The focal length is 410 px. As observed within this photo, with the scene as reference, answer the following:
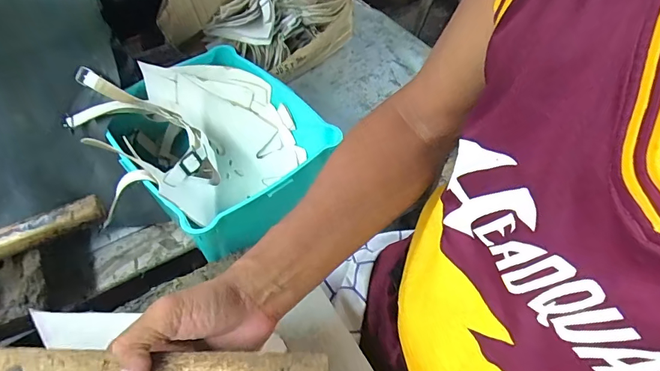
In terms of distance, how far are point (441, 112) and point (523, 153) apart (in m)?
0.128

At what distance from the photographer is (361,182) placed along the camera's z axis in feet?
1.290

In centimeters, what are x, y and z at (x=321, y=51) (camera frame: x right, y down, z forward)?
(-1.8, -27.0, 83.8)

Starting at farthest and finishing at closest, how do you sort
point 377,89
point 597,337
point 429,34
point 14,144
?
1. point 429,34
2. point 377,89
3. point 14,144
4. point 597,337

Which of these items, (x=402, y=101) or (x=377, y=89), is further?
(x=377, y=89)

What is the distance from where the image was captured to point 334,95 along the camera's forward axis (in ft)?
2.681

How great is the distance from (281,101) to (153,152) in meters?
0.226

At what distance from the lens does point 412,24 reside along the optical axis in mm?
1858

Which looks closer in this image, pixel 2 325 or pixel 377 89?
pixel 2 325

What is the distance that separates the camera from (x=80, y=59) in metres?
0.563

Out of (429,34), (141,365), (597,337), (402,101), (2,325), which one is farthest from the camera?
(429,34)

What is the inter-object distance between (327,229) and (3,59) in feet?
1.536

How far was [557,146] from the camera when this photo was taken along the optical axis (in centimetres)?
23.1

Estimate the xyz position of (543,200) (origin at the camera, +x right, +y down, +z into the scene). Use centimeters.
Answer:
(12.5, 0.9, 24.2)

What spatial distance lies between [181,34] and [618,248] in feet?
3.378

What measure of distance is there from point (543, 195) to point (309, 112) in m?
0.433

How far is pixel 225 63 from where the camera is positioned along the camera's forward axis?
26.52 inches

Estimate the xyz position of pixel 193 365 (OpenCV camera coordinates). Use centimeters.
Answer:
(-10.6, 14.0, 32.1)

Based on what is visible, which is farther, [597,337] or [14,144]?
[14,144]

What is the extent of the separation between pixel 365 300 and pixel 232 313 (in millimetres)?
216

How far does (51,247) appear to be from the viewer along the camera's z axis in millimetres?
569

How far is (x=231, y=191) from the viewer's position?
2.023ft

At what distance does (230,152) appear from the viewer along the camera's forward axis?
651 mm
